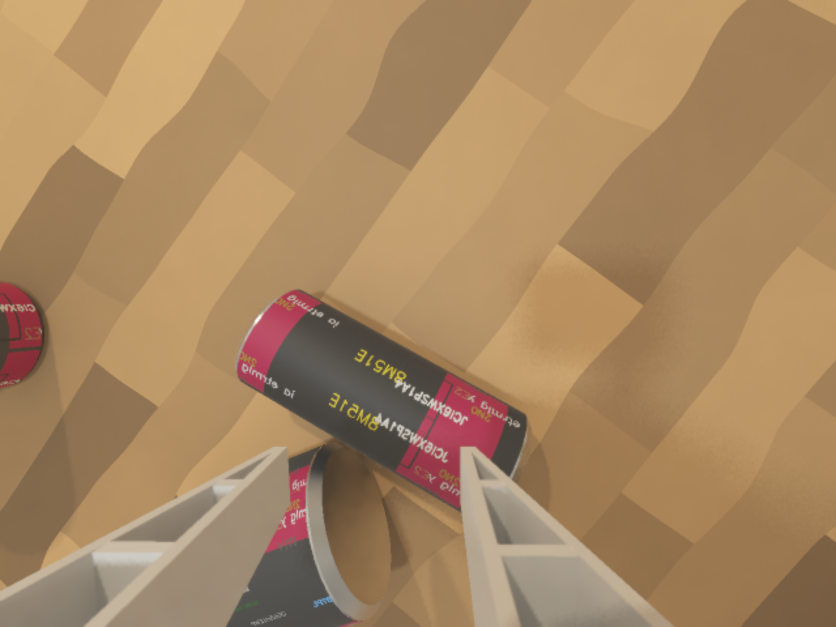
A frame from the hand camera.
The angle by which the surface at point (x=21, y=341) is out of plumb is 0 deg.
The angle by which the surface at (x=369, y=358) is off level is 43 deg.
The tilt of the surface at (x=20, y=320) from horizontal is 90 deg.
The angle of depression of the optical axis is 82 deg.
